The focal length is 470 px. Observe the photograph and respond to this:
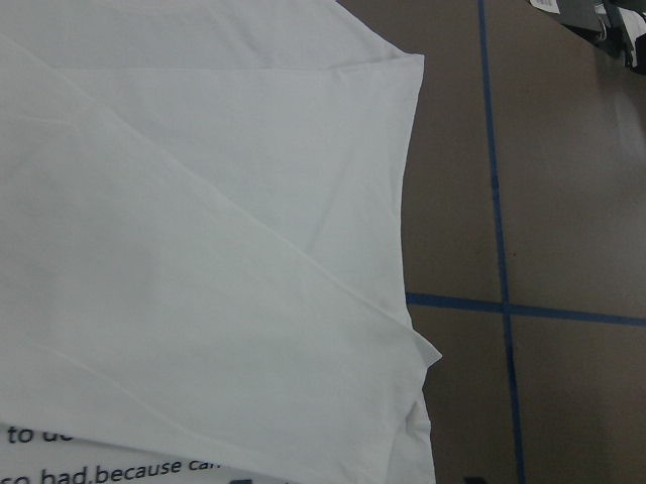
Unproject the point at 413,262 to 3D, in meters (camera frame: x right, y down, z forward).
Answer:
(0.077, 0.015, 0.402)

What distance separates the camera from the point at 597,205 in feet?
1.939

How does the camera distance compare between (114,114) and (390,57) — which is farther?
(390,57)

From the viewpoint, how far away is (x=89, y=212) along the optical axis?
27.0 centimetres

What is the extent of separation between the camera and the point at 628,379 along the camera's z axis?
0.550m

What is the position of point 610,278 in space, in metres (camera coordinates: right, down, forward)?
(0.351, 0.042, 0.573)

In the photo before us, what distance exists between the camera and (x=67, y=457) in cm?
24.1

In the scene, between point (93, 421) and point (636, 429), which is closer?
point (93, 421)

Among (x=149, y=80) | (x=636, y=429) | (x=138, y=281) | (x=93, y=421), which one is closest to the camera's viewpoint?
(x=93, y=421)

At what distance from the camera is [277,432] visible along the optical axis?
303 mm

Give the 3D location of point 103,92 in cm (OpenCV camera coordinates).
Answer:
(-13.5, -9.4, 28.8)

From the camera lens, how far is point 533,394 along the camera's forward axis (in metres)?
0.452

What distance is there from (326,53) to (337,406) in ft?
0.928

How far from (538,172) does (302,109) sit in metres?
0.310

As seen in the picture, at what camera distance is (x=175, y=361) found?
0.278m

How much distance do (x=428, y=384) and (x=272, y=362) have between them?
14.6cm

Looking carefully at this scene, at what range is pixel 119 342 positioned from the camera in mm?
264

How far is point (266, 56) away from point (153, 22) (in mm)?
84

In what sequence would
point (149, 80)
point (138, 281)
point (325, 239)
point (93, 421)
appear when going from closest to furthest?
point (93, 421) < point (138, 281) < point (149, 80) < point (325, 239)

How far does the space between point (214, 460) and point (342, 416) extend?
3.73 inches

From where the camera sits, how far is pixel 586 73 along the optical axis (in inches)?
25.64

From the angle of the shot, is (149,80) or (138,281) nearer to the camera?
(138,281)

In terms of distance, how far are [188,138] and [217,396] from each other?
167 millimetres
